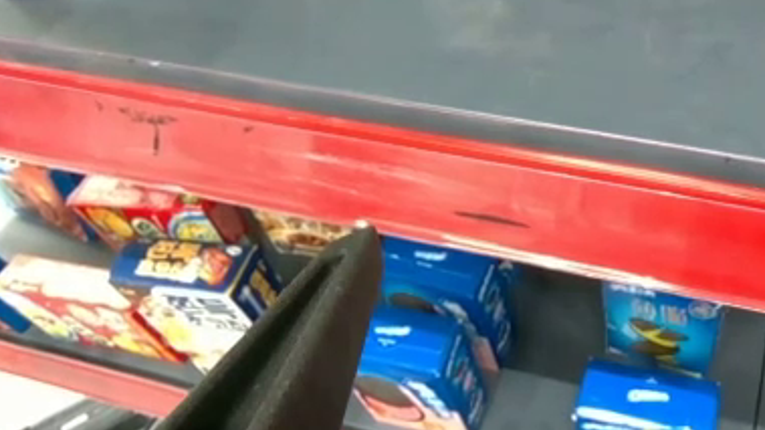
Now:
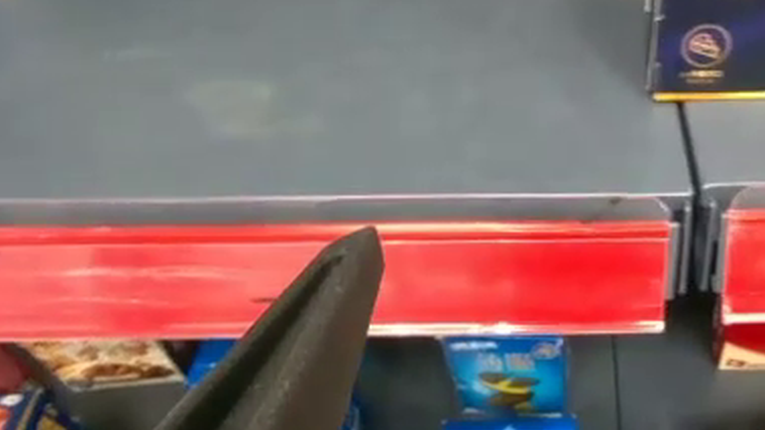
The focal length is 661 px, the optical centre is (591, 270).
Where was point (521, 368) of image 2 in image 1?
[674, 322]
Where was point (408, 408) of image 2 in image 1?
[555, 334]
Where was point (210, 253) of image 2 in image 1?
[426, 160]
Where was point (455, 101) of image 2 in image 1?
[684, 43]
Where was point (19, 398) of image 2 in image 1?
[239, 250]
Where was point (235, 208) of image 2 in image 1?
[454, 121]
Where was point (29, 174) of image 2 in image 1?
[284, 58]
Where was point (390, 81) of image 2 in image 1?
[621, 12]
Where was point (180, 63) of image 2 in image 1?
out of view
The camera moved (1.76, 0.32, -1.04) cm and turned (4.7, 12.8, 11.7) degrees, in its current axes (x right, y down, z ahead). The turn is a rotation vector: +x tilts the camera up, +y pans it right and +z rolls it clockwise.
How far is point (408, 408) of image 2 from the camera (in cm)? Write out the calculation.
Match in image 1: (555, 334)
Lens distortion: small
Without the rotation = (555, 334) rotated by (-4.7, -12.8, -11.7) degrees = (423, 414)
Parallax in x = 423 - 408 = 15 px
Pixels from centre = 423 - 591 = -168 px
Depth = (focal length · move right - pixels from centre · move ahead) / parallax = (661 · 1.76 - (-168) · (-1.04)) / 15 = (1163.36 - 174.72) / 15 = 988.64 / 15 = 65.9 cm
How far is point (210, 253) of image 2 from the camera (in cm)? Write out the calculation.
Match in image 1: (426, 160)
Lens distortion: small
Without the rotation = (426, 160) rotated by (-4.7, -12.8, -11.7) degrees = (245, 262)
Parallax in x = 245 - 210 = 35 px
Pixels from centre = 245 - 591 = -346 px
Depth = (focal length · move right - pixels from centre · move ahead) / parallax = (661 · 1.76 - (-346) · (-1.04)) / 35 = (1163.36 - 359.84) / 35 = 803.52 / 35 = 23.0 cm
